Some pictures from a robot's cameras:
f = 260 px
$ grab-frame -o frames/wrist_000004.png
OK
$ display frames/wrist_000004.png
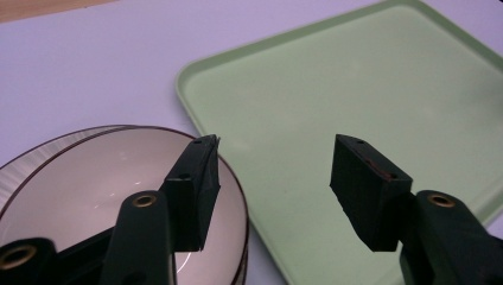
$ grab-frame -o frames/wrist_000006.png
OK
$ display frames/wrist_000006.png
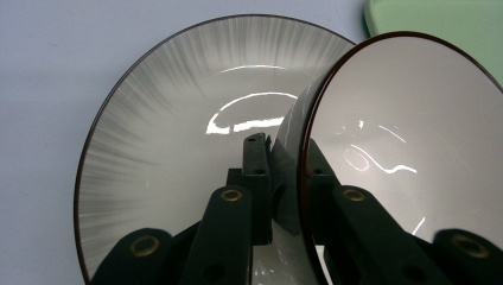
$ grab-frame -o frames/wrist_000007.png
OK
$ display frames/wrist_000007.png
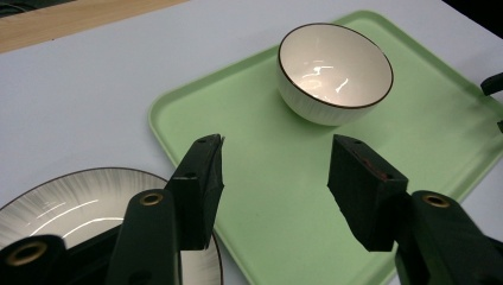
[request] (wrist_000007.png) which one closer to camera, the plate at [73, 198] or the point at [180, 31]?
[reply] the plate at [73, 198]
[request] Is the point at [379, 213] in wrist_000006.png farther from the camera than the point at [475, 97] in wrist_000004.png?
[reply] no
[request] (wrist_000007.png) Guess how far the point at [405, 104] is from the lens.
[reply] about 12.7 in
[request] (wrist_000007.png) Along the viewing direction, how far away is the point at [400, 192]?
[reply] about 2.9 in
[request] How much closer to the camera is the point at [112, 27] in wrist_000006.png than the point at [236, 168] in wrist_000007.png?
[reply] 4.2 in
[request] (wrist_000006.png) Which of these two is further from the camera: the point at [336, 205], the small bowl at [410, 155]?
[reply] the small bowl at [410, 155]
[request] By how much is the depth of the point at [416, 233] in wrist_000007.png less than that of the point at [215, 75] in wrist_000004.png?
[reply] 8.2 in
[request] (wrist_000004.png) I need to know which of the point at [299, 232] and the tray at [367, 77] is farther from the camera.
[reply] the tray at [367, 77]
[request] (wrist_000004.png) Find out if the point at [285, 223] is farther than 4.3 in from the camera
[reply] yes
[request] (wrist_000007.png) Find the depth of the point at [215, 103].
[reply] about 11.5 in
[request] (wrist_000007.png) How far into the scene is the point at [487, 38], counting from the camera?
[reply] about 16.3 in
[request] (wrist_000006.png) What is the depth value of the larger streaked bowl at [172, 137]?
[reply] about 5.4 in
